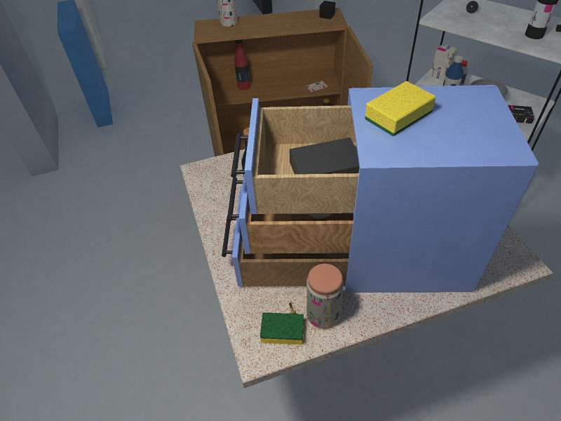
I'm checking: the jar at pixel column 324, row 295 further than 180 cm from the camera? no
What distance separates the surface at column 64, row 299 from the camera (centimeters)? ~202.7 cm
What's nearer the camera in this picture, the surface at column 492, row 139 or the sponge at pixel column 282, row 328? the surface at column 492, row 139
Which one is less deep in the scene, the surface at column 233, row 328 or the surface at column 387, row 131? the surface at column 387, row 131
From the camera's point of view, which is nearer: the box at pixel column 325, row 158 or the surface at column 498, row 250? the box at pixel column 325, row 158
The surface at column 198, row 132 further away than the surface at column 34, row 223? yes
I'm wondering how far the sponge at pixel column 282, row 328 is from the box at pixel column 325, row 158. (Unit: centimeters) ~36.7 cm
